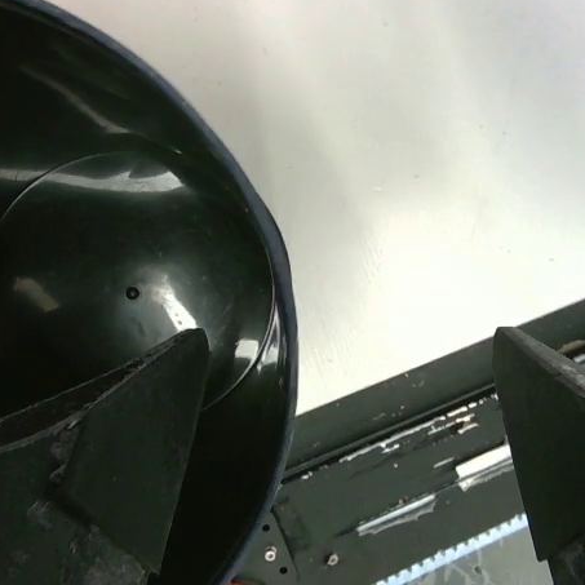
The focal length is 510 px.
Locate the bin and estimate the distance from the camera (mm).
(102,249), 375 mm
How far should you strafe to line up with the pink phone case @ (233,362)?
This image doesn't seem to have a pink phone case in it.
